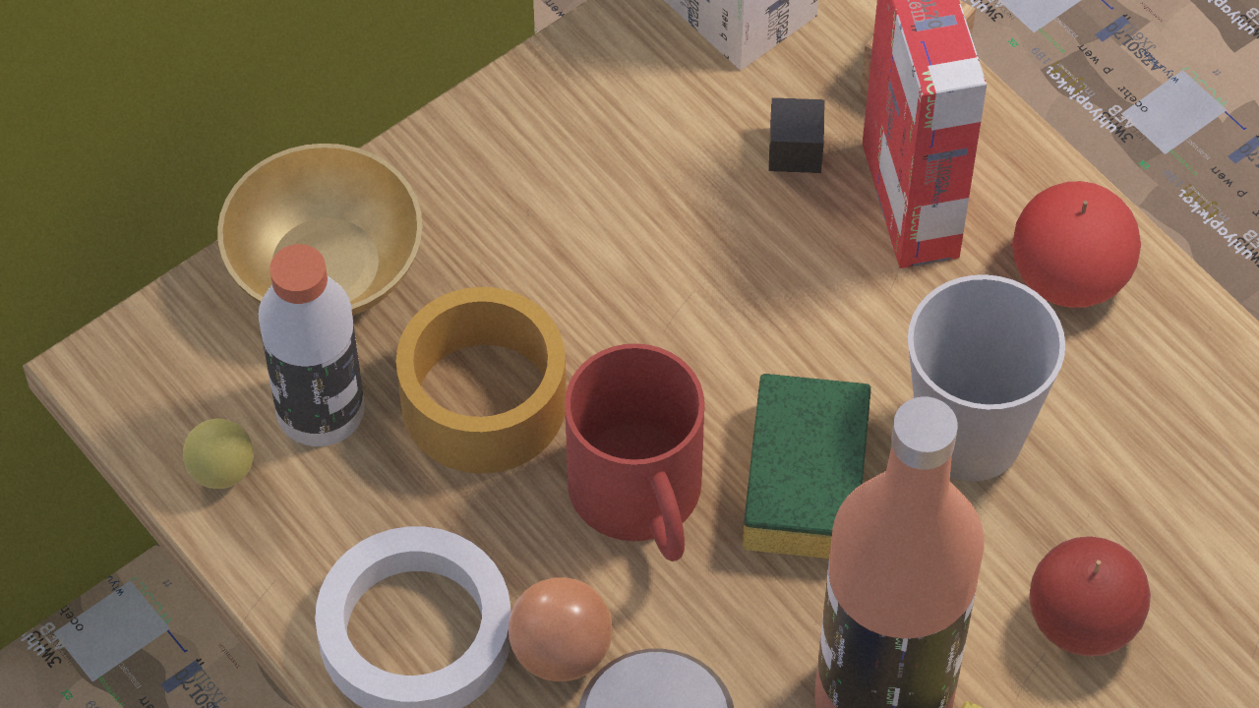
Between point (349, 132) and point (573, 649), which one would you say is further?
point (349, 132)

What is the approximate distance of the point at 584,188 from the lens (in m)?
1.995

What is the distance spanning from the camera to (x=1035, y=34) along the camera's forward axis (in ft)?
10.199

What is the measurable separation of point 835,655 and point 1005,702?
137 mm

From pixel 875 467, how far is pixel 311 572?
1.068 ft

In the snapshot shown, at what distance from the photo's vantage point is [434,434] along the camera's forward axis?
6.138ft

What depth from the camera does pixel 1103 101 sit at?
3070 mm

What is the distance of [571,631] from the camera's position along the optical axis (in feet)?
5.855

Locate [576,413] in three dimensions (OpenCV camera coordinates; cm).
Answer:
(-2.9, 3.3, 185.3)

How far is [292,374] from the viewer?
183.6 cm

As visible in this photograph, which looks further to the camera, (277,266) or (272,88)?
(272,88)

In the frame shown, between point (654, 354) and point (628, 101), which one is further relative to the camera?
point (628, 101)

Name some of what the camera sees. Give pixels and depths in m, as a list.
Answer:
- mug [635,424]: 1.906 m
- bottle [311,349]: 1.813 m

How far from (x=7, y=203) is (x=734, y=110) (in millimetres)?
590

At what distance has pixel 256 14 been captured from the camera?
2.374 meters

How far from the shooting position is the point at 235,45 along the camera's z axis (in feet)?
7.823

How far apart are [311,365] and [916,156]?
1.172 ft

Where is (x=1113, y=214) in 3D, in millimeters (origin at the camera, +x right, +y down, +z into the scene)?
(278, -80, 1907)
